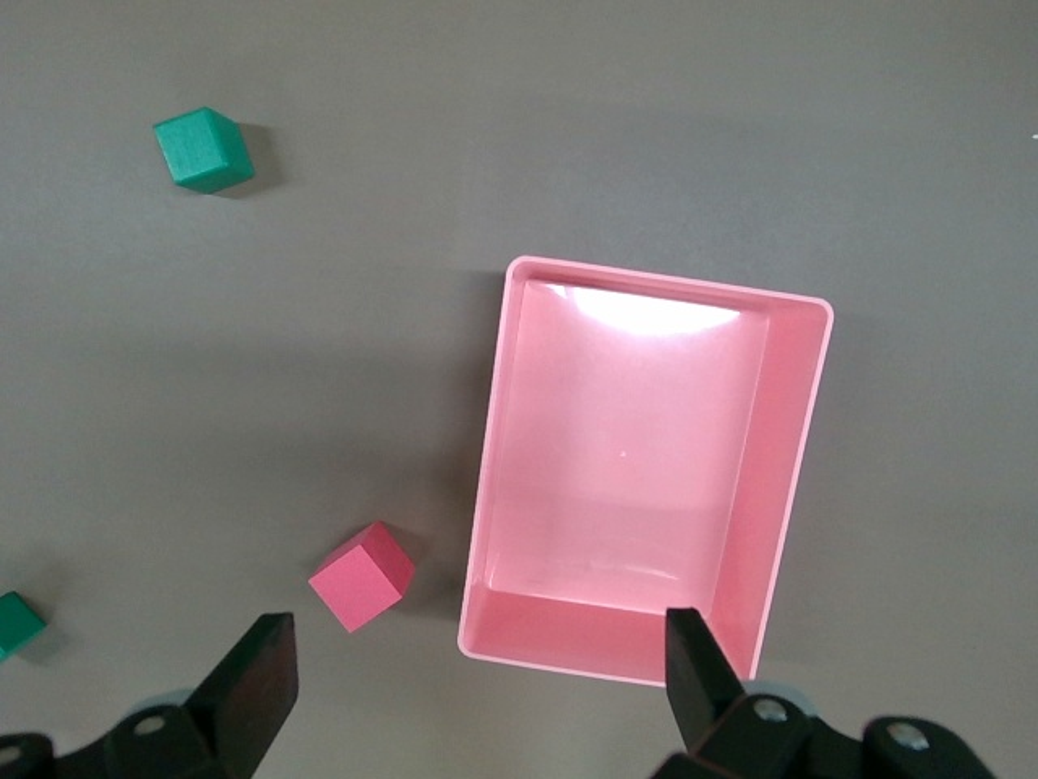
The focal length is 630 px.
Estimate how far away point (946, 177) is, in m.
0.524
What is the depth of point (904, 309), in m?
0.542
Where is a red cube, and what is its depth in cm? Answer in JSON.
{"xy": [362, 576], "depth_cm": 53.8}
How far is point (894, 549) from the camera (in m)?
0.576
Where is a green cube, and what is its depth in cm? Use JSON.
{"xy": [201, 146], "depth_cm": 49.9}
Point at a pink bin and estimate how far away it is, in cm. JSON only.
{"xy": [780, 471], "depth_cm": 49.3}
